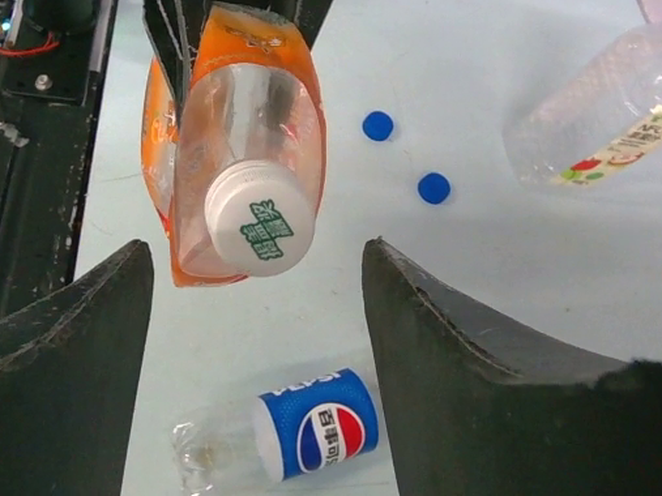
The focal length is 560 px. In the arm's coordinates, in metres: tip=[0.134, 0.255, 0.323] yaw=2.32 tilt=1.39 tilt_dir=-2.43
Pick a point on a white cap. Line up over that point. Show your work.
White cap: pixel (259, 225)
Going straight down, the gripper lands at: (248, 263)
Error right in the image ≈ 0.002 m
Error up in the image ≈ 0.008 m
Image right, in the arm's axes = (cos(yaw), sin(yaw)) = (cos(2.32), sin(2.32)) = (-0.681, 0.732)
Image up, in the arm's axes = (-sin(yaw), cos(yaw)) = (-0.732, -0.681)
Move = error right × image right + error up × image up = 0.002 × (-0.681, 0.732) + 0.008 × (-0.732, -0.681) = (-0.007, -0.004) m
Goal = tip + move = (0.134, 0.255) + (-0.007, -0.004) = (0.127, 0.251) m
Length of the move = √((-0.007)² + (-0.004)²) = 0.008 m
Lined up already (within 0.02 m)? 0.008 < 0.02, so yes
